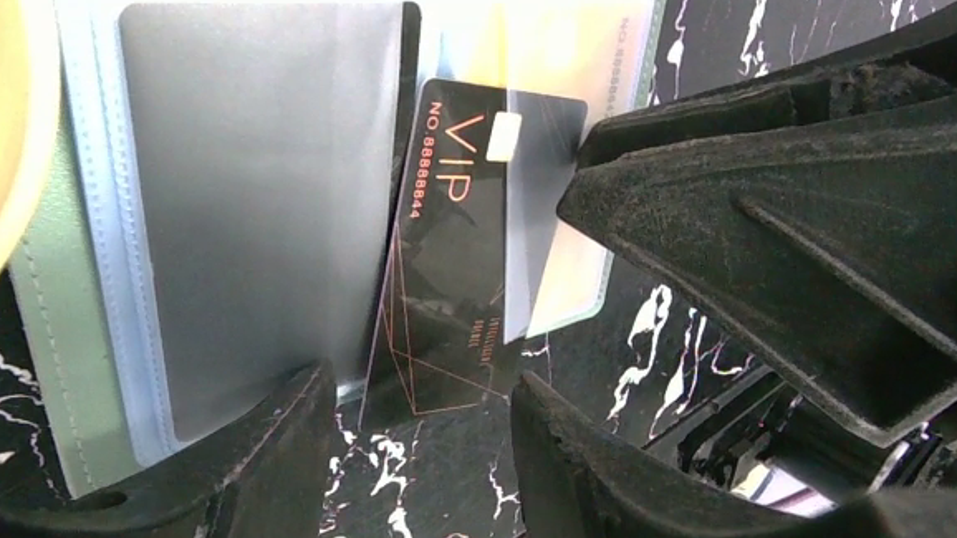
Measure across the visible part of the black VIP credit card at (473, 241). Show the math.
True size ≈ 8.6 cm
Edge pixels: (440, 410), (504, 90)
Size in pixels = sqrt((504 - 440)^2 + (410 - 90)^2) = 326 px
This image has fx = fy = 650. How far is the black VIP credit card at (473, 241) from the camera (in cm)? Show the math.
Depth = focal length * true size / size in pixels = 650 * 8.6 / 326 = 17.1 cm
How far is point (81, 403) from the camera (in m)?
0.121
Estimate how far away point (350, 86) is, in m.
0.122
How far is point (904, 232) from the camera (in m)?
0.116
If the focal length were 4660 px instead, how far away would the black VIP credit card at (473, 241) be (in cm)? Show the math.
Depth = focal length * true size / size in pixels = 4660 * 8.6 / 326 = 122.9 cm
